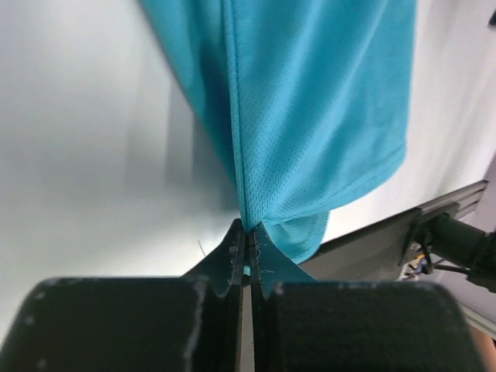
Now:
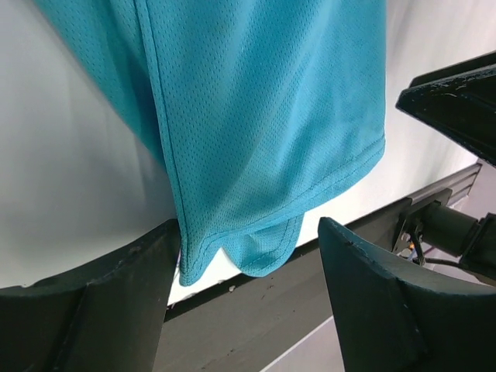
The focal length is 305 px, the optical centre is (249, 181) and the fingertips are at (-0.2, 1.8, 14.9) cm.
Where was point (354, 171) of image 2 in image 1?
[380, 174]
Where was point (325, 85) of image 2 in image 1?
[359, 91]
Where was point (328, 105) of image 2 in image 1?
[361, 109]
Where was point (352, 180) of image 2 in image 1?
[377, 182]
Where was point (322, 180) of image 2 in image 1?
[354, 181]
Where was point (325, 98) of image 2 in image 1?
[358, 103]
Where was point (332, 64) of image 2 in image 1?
[366, 72]
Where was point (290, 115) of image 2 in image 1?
[330, 117]
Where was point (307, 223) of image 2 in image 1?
[331, 220]
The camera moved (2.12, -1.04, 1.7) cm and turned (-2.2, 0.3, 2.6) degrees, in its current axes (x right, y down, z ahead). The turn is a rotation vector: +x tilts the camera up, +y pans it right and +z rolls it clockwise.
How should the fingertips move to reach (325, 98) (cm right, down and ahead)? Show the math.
Same point in image 1: (358, 103)
Lens distortion: small
Without the rotation = (358, 103) rotated by (2.2, -0.3, -2.6) degrees = (353, 86)
Shift in x = 353 − 325 = 28 px
Pixels from centre = 353 − 249 = 104 px
Depth = (focal length × move right − pixels from centre × move ahead) ÷ shift = (305 × 2.12 − 104 × 1.7) ÷ 28 = (646.6 − 176.8) ÷ 28 = 469.8 ÷ 28 = 16.8 cm
Right of the camera = (x − centre x) × depth ÷ focal length = (325 − 249) × 16.8 ÷ 305 = 4.2 cm
Down from the camera = (y − centre y) × depth ÷ focal length = (98 − 181) × 16.8 ÷ 305 = -4.6 cm
Offset = (right, down, depth) − fingertips = (4.2, -4.6, 16.8) − (-0.2, 1.8, 14.9) = (4.4, -6.4, 1.9) cm
Between the fingers? no
